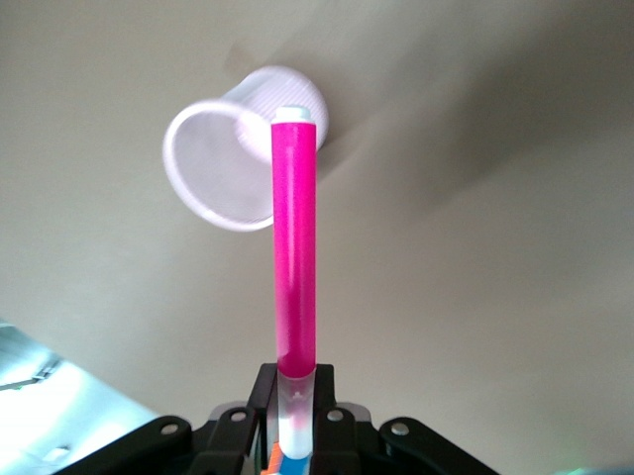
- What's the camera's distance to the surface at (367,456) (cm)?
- 10.7 cm
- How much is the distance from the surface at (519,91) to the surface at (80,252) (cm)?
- 51.6 cm
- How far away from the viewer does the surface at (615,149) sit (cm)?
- 26.4 cm
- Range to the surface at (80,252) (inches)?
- 19.4 in
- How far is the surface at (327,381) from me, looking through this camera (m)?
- 0.144 m
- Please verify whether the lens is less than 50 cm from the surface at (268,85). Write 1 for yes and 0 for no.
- 1
